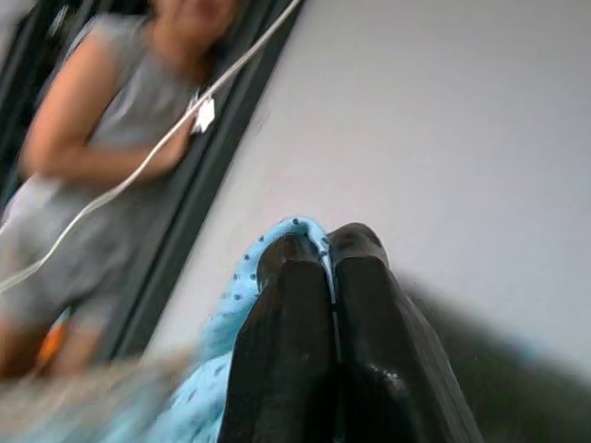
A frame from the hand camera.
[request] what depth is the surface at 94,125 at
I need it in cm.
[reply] 69.8
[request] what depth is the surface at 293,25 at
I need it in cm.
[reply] 70.8
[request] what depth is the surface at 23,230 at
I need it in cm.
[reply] 73.7
